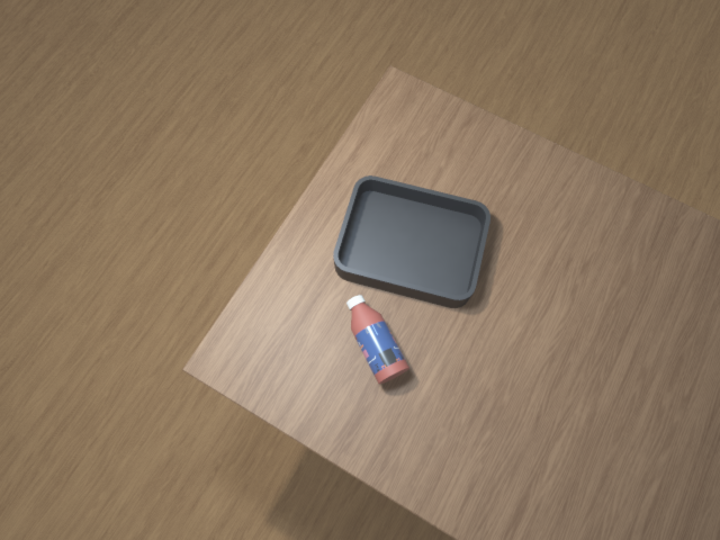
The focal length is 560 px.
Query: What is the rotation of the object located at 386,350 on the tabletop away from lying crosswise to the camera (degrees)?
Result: 63°
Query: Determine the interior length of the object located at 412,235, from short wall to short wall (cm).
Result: 23.3 centimetres
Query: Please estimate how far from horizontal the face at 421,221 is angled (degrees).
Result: 0°
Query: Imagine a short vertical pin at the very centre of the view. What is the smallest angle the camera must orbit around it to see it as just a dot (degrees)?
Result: 20°
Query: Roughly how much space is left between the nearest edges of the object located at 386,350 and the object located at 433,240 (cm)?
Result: 2.8 centimetres
